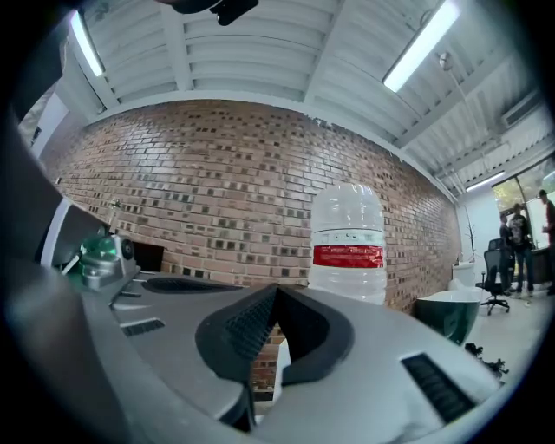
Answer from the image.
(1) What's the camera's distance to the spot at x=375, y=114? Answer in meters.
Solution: 1.237
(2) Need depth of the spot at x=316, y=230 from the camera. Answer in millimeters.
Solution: 385
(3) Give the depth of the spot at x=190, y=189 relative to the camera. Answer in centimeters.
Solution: 70.5
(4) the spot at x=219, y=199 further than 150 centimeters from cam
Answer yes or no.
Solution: no
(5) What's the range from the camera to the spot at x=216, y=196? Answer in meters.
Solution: 0.728
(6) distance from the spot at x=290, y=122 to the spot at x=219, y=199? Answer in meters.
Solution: 0.916
